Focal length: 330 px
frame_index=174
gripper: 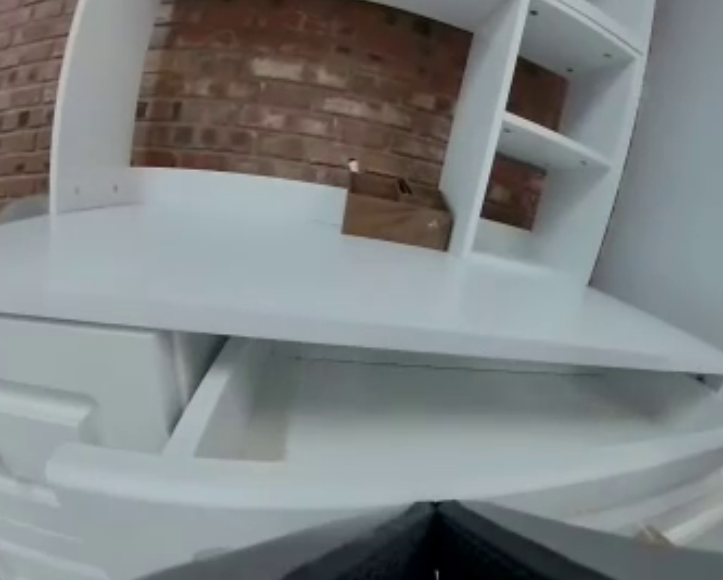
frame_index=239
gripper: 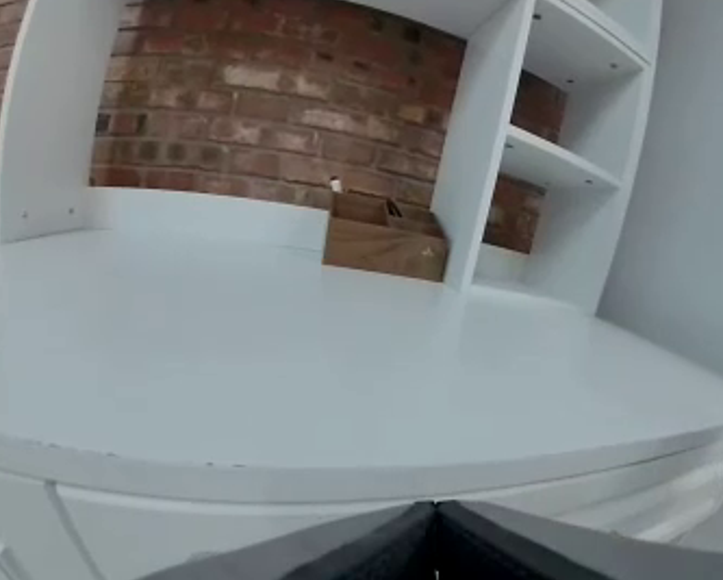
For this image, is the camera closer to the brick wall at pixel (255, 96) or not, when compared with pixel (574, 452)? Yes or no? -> no
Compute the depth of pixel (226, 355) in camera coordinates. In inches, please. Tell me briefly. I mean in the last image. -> The camera is 6.9 inches from pixel (226, 355).
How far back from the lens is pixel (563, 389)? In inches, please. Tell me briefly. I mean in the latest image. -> It's about 7.1 inches away.
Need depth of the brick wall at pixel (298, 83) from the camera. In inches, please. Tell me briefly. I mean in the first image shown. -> Around 28.4 inches.
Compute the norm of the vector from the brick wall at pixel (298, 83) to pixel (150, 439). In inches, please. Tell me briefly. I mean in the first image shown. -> They're about 30.5 inches apart.
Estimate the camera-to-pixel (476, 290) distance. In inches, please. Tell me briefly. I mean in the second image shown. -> Maybe 18.9 inches.
